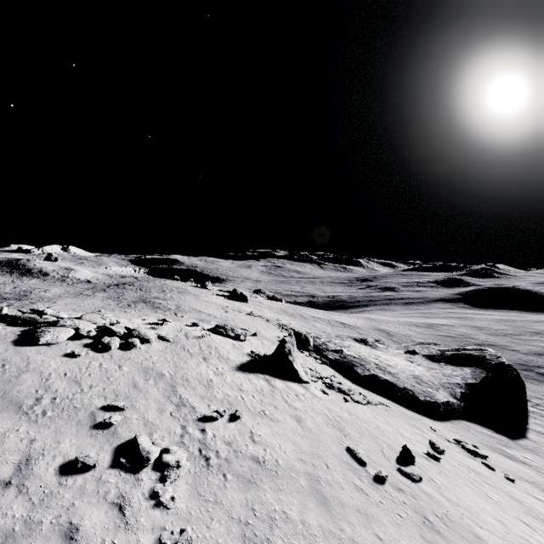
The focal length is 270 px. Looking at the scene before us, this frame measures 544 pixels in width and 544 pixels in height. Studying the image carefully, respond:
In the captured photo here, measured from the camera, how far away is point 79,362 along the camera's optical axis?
12688mm

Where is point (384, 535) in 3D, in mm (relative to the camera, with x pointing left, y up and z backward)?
(-3652, -8558, -8820)

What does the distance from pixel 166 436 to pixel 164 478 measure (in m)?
1.87

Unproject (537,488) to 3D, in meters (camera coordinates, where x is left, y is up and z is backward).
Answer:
(-14.97, -12.19, -15.33)

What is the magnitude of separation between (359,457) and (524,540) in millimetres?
6339

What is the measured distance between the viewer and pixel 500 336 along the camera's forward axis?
210 feet

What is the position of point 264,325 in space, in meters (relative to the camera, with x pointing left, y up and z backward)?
(1.15, -8.44, -43.19)

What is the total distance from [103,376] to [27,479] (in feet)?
17.2

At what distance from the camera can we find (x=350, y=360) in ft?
101

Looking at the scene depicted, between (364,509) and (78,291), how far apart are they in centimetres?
5413

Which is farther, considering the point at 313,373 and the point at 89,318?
the point at 313,373

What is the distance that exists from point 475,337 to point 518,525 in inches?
2518

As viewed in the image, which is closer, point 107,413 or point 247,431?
point 107,413

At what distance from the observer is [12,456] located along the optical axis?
7.82 metres

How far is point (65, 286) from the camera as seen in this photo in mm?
54688

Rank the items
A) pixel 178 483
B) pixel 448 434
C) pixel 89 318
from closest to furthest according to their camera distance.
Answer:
pixel 178 483 → pixel 89 318 → pixel 448 434

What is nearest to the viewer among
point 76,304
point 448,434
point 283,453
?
point 283,453

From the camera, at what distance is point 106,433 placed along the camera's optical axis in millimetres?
9617

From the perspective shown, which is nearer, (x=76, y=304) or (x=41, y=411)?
(x=41, y=411)

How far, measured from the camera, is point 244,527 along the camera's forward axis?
7777 millimetres

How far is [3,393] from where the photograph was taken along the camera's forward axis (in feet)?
31.9

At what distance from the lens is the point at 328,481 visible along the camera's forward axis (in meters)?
10.5

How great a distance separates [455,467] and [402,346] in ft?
117
